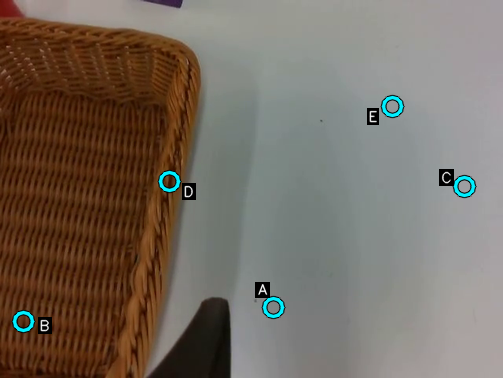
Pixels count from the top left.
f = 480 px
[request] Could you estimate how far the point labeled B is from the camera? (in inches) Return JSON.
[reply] {"estimate_in": 14.4}
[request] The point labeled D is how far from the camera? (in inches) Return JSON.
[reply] {"estimate_in": 13.6}
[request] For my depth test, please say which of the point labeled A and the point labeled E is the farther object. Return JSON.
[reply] {"estimate": "point labeled E"}
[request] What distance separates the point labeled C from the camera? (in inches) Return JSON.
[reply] {"estimate_in": 16.0}
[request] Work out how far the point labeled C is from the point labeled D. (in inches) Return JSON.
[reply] {"estimate_in": 9.7}
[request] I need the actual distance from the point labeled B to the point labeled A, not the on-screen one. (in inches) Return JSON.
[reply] {"estimate_in": 7.5}
